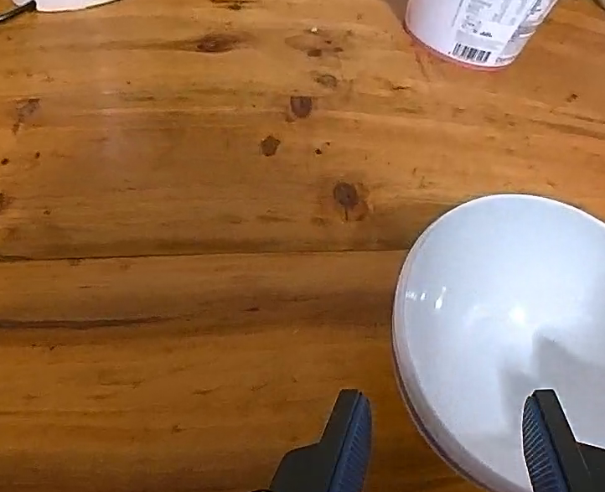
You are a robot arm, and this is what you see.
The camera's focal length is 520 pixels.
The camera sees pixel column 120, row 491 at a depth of 15.9 centimetres.
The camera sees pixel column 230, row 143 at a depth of 25.5 centimetres.
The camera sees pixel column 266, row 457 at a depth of 17.2 centimetres.
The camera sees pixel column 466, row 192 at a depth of 25.6 centimetres.
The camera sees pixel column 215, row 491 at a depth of 16.3 centimetres.
